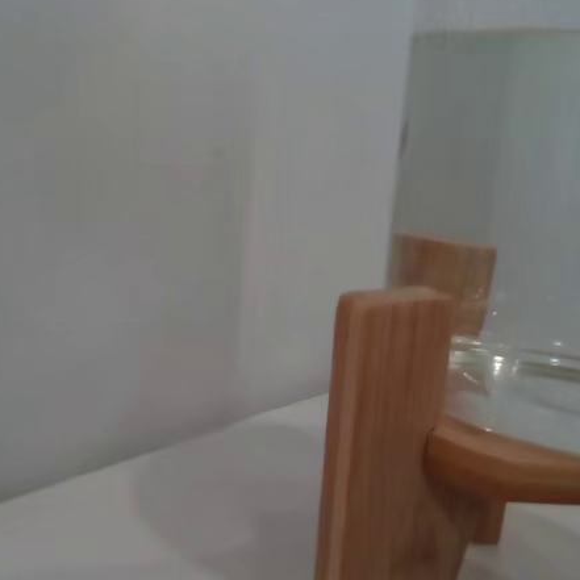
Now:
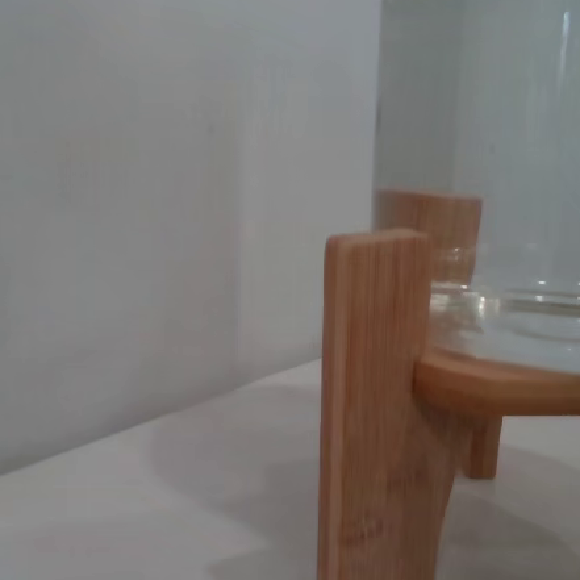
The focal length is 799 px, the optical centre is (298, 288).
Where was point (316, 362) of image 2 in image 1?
[318, 401]
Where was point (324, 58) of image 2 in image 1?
[343, 89]
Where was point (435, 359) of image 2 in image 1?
[450, 432]
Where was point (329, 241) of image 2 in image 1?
[342, 298]
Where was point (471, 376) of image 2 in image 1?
[489, 456]
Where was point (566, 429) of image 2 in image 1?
hidden
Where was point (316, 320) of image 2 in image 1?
[319, 356]
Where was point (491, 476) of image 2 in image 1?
[495, 540]
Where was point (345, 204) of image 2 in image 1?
[355, 238]
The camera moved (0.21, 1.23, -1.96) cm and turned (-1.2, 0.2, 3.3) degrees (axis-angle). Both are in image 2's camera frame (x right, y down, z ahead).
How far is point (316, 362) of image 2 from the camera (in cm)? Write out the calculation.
Match in image 1: (318, 401)
Lens distortion: small
With the camera's turn undone = (318, 401) rotated by (1.2, -0.2, -3.3) degrees = (321, 383)
Parallax in y = 383 - 362 = 21 px
Pixels from centre = 383 - 288 = 95 px
Depth = (focal length * move down - pixels from centre * move ahead) / parallax = (799 * 1.23 - 95 * (-1.96)) / 21 = (982.77 - (-186.2)) / 21 = 1168.97 / 21 = 55.7 cm
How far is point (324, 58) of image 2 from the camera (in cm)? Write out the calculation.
Match in image 1: (343, 89)
Lens distortion: small
With the camera's turn undone = (343, 89) rotated by (1.2, -0.2, -3.3) degrees = (328, 69)
Parallax in y = 69 - 58 = 11 px
Pixels from centre = 69 - 288 = -219 px
Depth = (focal length * move down - pixels from centre * move ahead) / parallax = (799 * 1.23 - (-219) * (-1.96)) / 11 = (982.77 - 429.24) / 11 = 553.53 / 11 = 50.3 cm
